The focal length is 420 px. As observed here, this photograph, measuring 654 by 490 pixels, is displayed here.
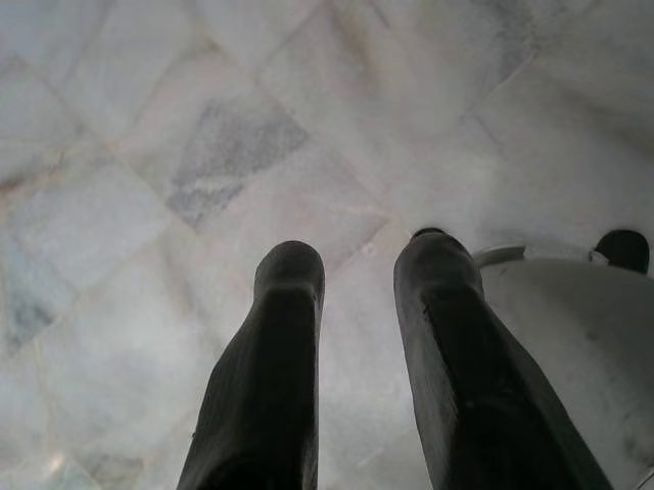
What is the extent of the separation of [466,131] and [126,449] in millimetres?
741

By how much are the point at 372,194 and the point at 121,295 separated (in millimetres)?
438

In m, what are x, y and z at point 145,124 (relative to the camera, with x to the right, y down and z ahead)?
(-0.291, -0.190, 0.653)

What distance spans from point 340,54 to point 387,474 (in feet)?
2.06

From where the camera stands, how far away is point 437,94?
584 mm

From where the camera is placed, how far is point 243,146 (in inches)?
24.86

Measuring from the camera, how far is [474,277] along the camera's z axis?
0.272ft

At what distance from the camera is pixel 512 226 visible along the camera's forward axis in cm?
58.0

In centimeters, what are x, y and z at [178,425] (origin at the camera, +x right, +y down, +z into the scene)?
(-24.8, 29.5, 67.6)

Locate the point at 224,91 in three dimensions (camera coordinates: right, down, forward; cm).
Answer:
(-16.1, -23.3, 63.0)

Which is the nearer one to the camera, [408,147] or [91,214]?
[408,147]

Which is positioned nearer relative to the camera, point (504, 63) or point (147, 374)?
point (504, 63)

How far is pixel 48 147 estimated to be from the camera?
2.231 feet

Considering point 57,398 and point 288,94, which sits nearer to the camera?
point 288,94

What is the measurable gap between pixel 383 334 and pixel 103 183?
19.89 inches

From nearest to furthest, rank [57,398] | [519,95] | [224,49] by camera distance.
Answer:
[519,95] < [224,49] < [57,398]

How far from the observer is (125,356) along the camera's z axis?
26.88 inches

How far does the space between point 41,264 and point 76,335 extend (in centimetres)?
13.2

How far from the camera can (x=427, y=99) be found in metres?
0.59

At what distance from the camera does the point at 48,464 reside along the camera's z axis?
71.7 centimetres

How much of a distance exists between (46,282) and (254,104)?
0.46m

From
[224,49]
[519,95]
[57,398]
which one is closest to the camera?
[519,95]

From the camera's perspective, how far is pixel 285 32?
61.0 centimetres
